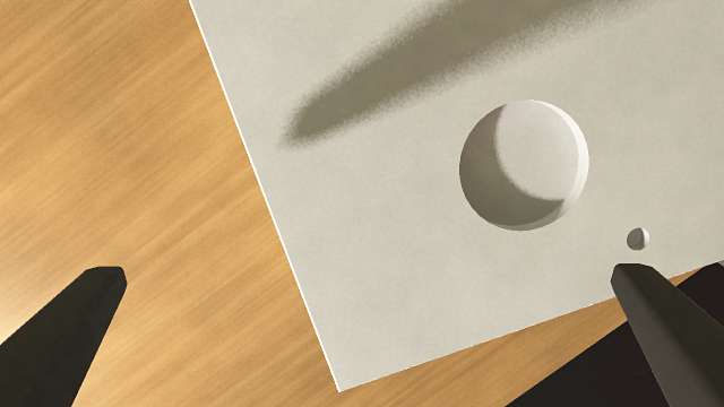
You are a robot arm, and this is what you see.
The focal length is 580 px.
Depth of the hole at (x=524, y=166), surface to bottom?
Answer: about 0.005 metres
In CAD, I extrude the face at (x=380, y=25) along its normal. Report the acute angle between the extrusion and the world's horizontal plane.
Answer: about 90°
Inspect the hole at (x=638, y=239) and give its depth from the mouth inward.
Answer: about 0.003 metres
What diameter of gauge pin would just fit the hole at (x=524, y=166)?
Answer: about 0.029 metres
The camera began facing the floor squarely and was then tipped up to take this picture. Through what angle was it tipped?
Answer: about 12°
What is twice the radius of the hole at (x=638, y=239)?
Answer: about 0.005 metres
